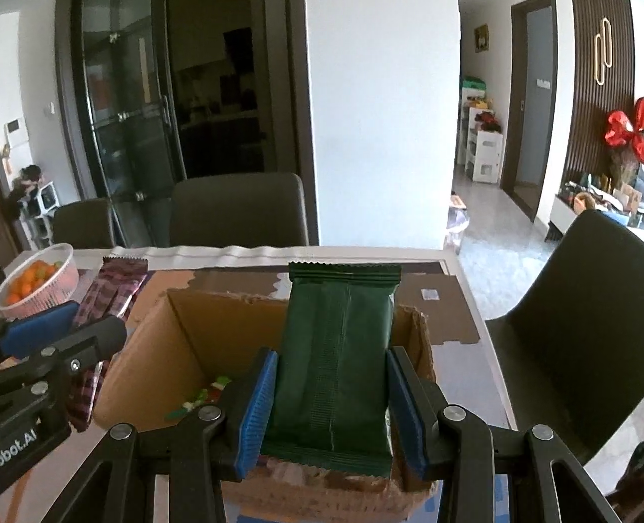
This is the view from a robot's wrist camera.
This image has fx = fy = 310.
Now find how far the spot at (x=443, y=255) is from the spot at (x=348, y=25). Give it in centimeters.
97.3 centimeters
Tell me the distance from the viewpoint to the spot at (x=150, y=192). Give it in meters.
1.595 meters
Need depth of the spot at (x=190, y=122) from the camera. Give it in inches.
58.5 inches
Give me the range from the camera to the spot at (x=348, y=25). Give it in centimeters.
92.5 centimeters
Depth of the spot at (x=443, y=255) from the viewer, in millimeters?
564 millimeters
